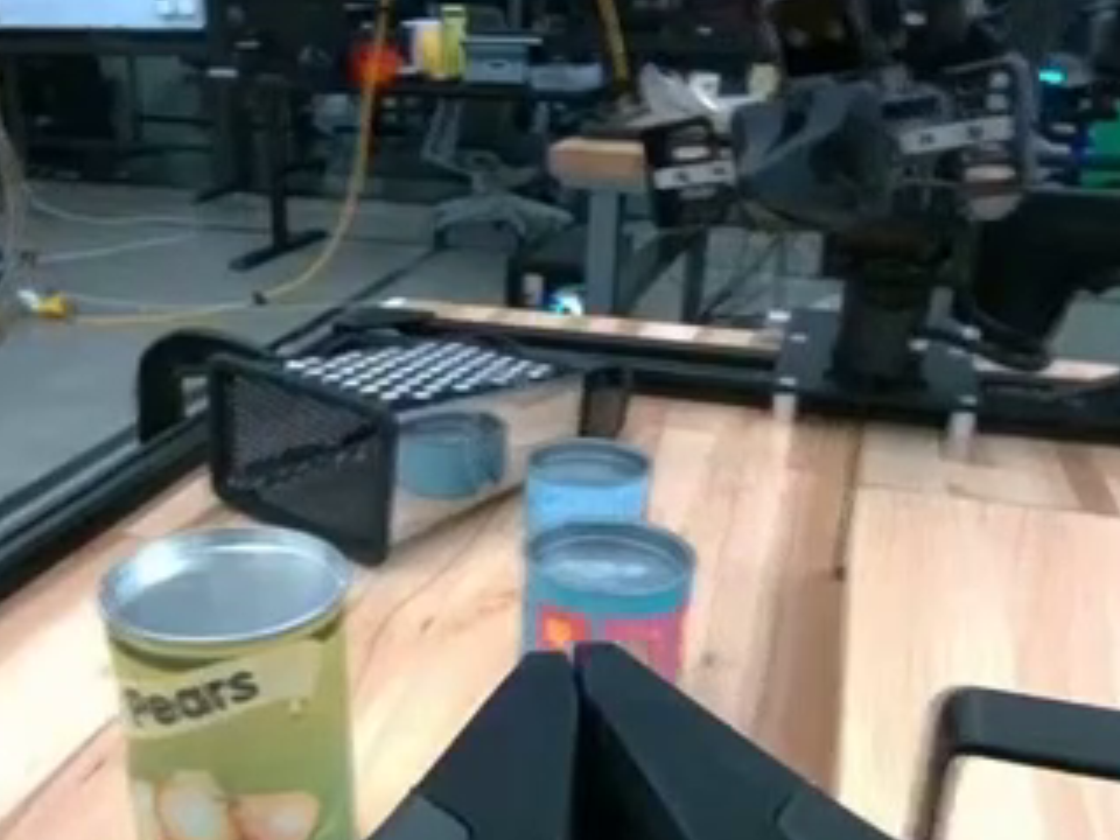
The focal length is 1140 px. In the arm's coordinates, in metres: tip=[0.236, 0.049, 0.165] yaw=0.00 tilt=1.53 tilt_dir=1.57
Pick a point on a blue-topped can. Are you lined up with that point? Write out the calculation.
Blue-topped can: at (586, 474)
Spot straight below the gripper: below the image
Offset right in the image: about 0.045 m
Offset up in the image: about 0.353 m
Image right, in the arm's axes = (cos(yaw), sin(yaw)) = (cos(0.00), sin(0.00)) = (1.000, 0.000)
Image up, in the arm's axes = (-sin(yaw), cos(yaw)) = (0.000, 1.000)
Move = offset right * image right + offset up * image up = 0.045 * (1.000, 0.000) + 0.353 * (0.000, 1.000) = (0.045, 0.353) m
Goal = tip + move = (0.236, 0.049) + (0.045, 0.353) = (0.281, 0.402) m
Distance to move = sqrt(0.045^2 + 0.353^2) = 0.356 m
Lined up (within 0.02 m)? 0.356 >= 0.02, so no
